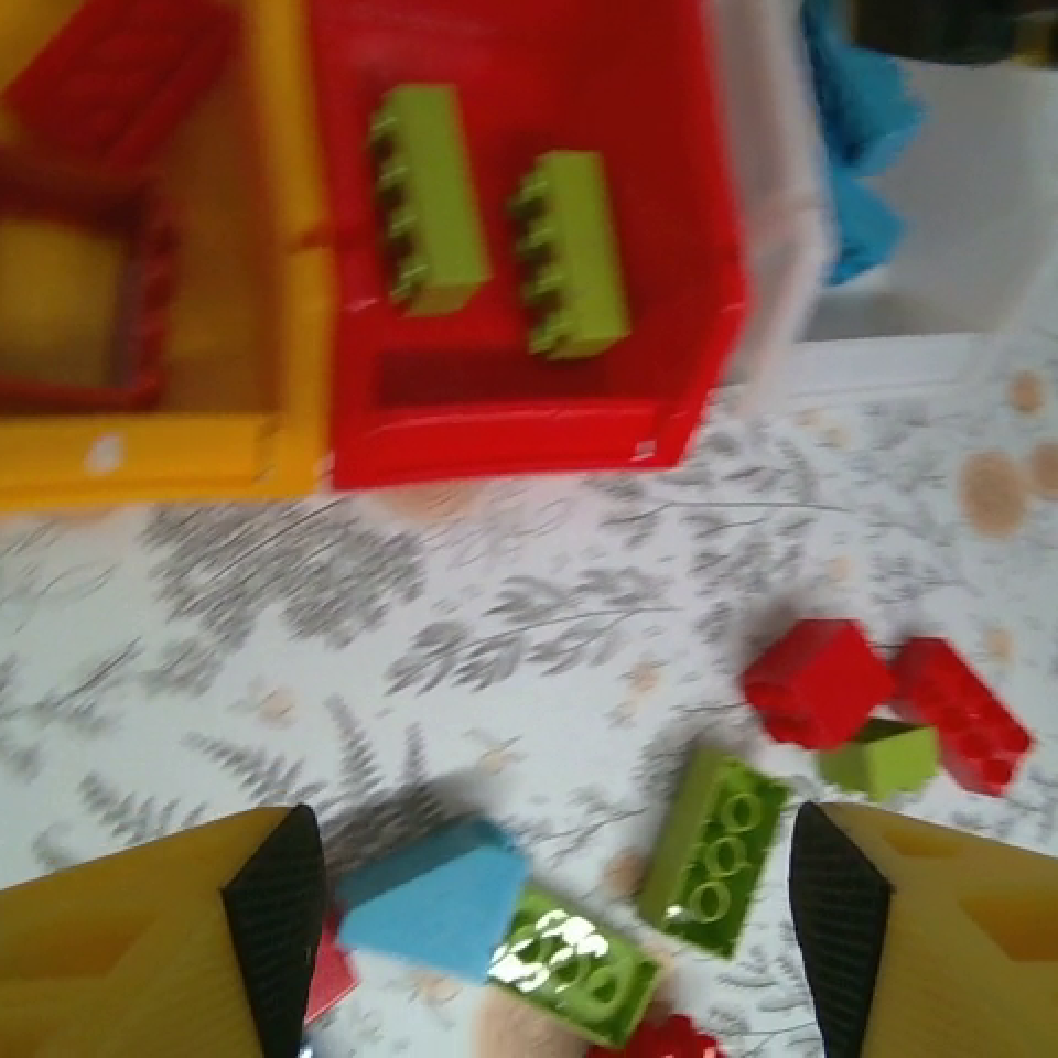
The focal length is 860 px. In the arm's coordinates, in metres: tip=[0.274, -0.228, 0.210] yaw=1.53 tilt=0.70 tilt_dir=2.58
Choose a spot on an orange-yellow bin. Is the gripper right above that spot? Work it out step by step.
Orange-yellow bin: pixel (71, 468)
Where the gripper would land: (316, 722)
Offset right in the image ≈ -0.069 m
Offset up in the image ≈ 0.069 m
Image right, in the arm's axes = (cos(yaw), sin(yaw)) = (cos(1.53), sin(1.53)) = (0.041, 0.999)
Image up, in the arm's axes = (-sin(yaw), cos(yaw)) = (-0.999, 0.041)
Move = offset right × image right + offset up × image up = -0.069 × (0.041, 0.999) + 0.069 × (-0.999, 0.041) = (-0.072, -0.066) m
Goal = tip + move = (0.274, -0.228) + (-0.072, -0.066) = (0.202, -0.294) m
Distance to move = √((-0.072)² + (-0.066)²) = 0.098 m
Lined up (within 0.02 m)? 0.098 ≥ 0.02, so no
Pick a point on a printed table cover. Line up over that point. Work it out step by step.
Printed table cover: pixel (556, 596)
Where the gripper would land: (316, 722)
Offset right in the image ≈ 0.082 m
Offset up in the image ≈ 0.040 m
Image right, in the arm's axes = (cos(yaw), sin(yaw)) = (cos(1.53), sin(1.53)) = (0.041, 0.999)
Image up, in the arm's axes = (-sin(yaw), cos(yaw)) = (-0.999, 0.041)
Move = offset right × image right + offset up × image up = 0.082 × (0.041, 0.999) + 0.040 × (-0.999, 0.041) = (-0.037, 0.084) m
Goal = tip + move = (0.274, -0.228) + (-0.037, 0.084) = (0.237, -0.144) m
Distance to move = √((-0.037)² + 0.084²) = 0.092 m
Already lined up (within 0.02 m)? 0.092 ≥ 0.02, so no
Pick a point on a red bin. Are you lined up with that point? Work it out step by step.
Red bin: pixel (512, 441)
Where the gripper would land: (316, 722)
Offset right in the image ≈ 0.051 m
Offset up in the image ≈ 0.084 m
Image right, in the arm's axes = (cos(yaw), sin(yaw)) = (cos(1.53), sin(1.53)) = (0.041, 0.999)
Image up, in the arm's axes = (-sin(yaw), cos(yaw)) = (-0.999, 0.041)
Move = offset right × image right + offset up × image up = 0.051 × (0.041, 0.999) + 0.084 × (-0.999, 0.041) = (-0.082, 0.054) m
Goal = tip + move = (0.274, -0.228) + (-0.082, 0.054) = (0.192, -0.174) m
Distance to move = √((-0.082)² + 0.054²) = 0.098 m
Lined up (within 0.02 m)? 0.098 ≥ 0.02, so no
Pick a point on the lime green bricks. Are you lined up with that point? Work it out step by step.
Lime green bricks: pixel (574, 254)
Where the gripper would land: (316, 722)
Offset right in the image ≈ 0.073 m
Offset up in the image ≈ 0.150 m
Image right, in the arm's axes = (cos(yaw), sin(yaw)) = (cos(1.53), sin(1.53)) = (0.041, 0.999)
Image up, in the arm's axes = (-sin(yaw), cos(yaw)) = (-0.999, 0.041)
Move = offset right × image right + offset up × image up = 0.073 × (0.041, 0.999) + 0.150 × (-0.999, 0.041) = (-0.147, 0.079) m
Goal = tip + move = (0.274, -0.228) + (-0.147, 0.079) = (0.127, -0.149) m
Distance to move = √((-0.147)² + 0.079²) = 0.167 m
Lined up (within 0.02 m)? 0.167 ≥ 0.02, so no
